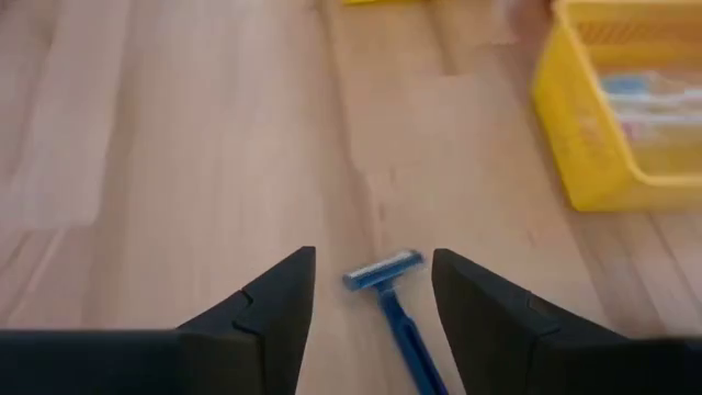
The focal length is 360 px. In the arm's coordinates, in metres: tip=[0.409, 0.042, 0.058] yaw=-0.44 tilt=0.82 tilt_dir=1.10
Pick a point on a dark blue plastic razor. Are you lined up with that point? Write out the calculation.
Dark blue plastic razor: at (393, 292)
Spot straight below the gripper: (364, 302)
Offset right in the image ~ 0.014 m
Offset up in the image ~ 0.004 m
Image right, in the arm's axes = (cos(yaw), sin(yaw)) = (cos(-0.44), sin(-0.44)) = (0.905, -0.426)
Image up, in the arm's axes = (-sin(yaw), cos(yaw)) = (0.426, 0.905)
Move = offset right * image right + offset up * image up = 0.014 * (0.905, -0.426) + 0.004 * (0.426, 0.905) = (0.014, -0.002) m
Target = tip + move = (0.409, 0.042) + (0.014, -0.002) = (0.423, 0.040) m
Length of the move = sqrt(0.014**2 + (-0.002)**2) = 0.014 m
Lined up (within 0.02 m)? 0.014 < 0.02, so yes
